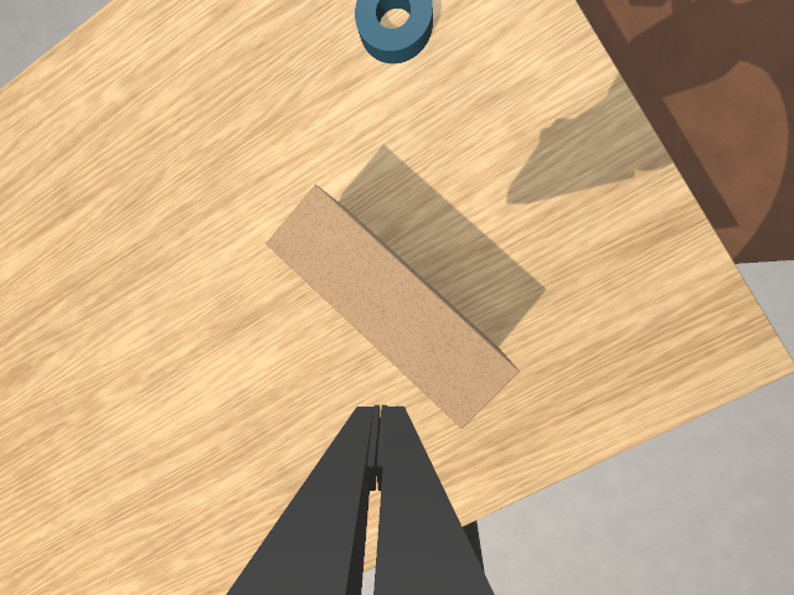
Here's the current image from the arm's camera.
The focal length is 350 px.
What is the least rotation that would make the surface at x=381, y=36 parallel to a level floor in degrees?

0

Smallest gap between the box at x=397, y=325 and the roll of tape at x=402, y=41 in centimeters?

14.4

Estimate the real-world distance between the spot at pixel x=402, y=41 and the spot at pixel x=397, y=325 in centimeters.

26.0

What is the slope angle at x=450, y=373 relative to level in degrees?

0

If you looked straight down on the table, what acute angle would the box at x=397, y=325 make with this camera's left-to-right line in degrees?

42

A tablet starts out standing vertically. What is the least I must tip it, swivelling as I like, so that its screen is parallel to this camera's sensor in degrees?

82

